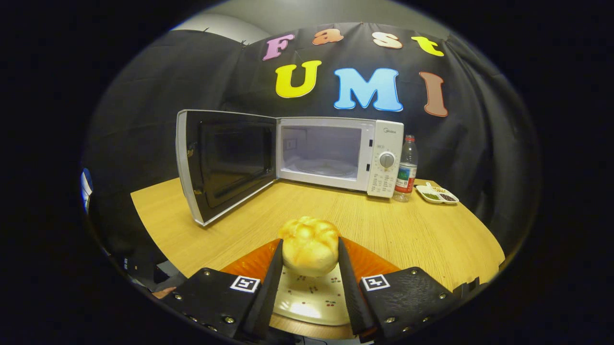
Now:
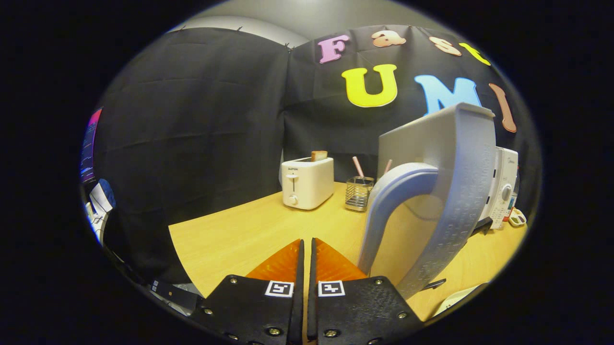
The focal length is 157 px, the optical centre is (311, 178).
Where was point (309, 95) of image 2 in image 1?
[246, 88]
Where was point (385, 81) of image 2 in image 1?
[308, 75]
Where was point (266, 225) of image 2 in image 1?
hidden
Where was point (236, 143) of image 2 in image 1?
hidden
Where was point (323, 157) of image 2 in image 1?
hidden
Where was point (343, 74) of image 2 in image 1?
[277, 70]
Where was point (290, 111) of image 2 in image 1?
[230, 102]
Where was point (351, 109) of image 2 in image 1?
[277, 99]
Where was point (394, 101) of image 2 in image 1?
[311, 92]
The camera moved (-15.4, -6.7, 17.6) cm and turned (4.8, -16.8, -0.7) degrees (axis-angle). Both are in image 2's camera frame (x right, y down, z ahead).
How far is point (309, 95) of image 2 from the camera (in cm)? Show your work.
Same point in image 1: (246, 88)
Lens distortion: too large to triangulate
Depth by eye: about 81.5 cm
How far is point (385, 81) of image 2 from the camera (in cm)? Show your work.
Same point in image 1: (308, 75)
Lens distortion: too large to triangulate
Depth by eye: about 54.7 cm
